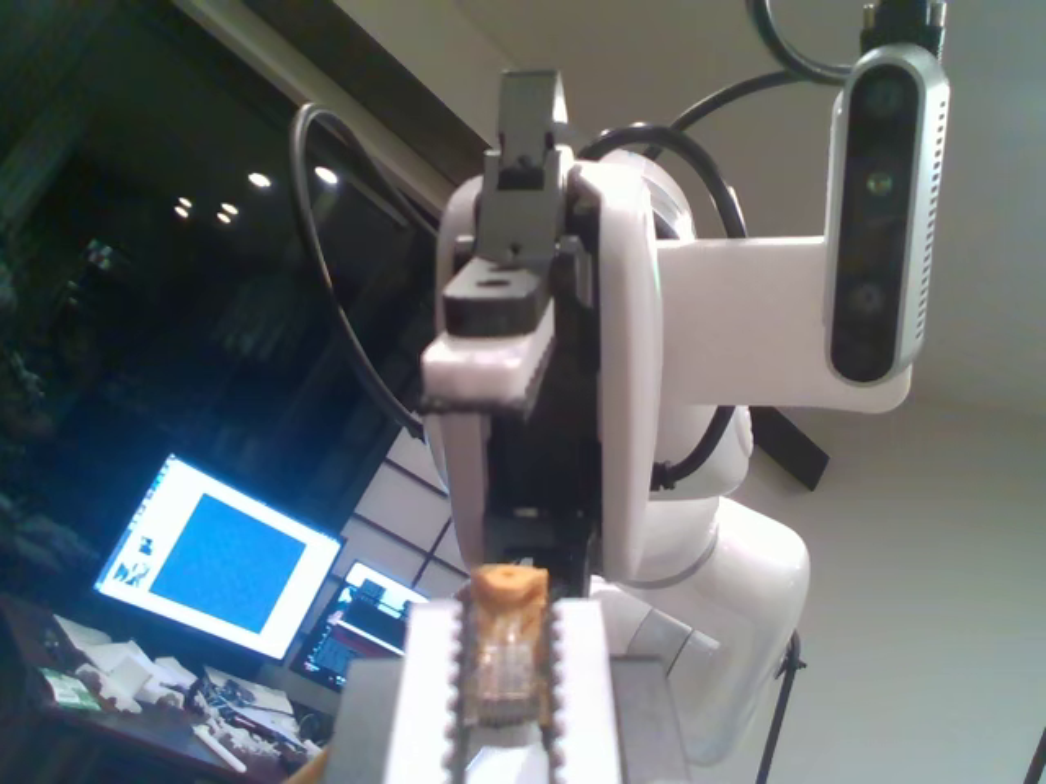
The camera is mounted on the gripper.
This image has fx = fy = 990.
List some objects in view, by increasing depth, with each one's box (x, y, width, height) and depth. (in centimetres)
computer monitor: [95, 454, 247, 204], 205.5 cm
computer monitor: [293, 562, 135, 127], 251.7 cm

